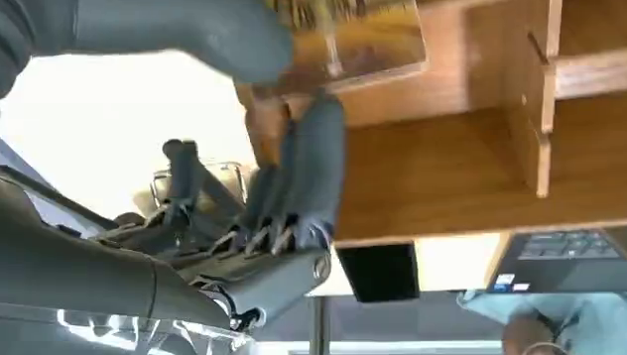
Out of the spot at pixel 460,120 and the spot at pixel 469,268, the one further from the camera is the spot at pixel 469,268.
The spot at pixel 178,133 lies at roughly 32.5 cm from the camera.
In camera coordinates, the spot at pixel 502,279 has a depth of 48.9 cm.
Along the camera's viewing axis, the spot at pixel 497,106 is 21.2 cm out.
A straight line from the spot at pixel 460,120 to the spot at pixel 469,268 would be 30.6 cm long.
